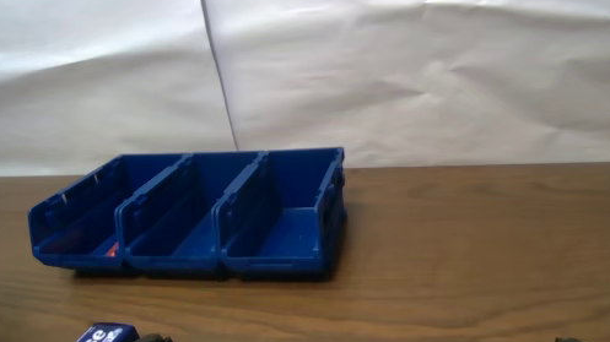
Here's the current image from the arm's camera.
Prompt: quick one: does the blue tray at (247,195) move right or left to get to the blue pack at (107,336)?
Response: Left

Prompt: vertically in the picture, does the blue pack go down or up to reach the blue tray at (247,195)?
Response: Up

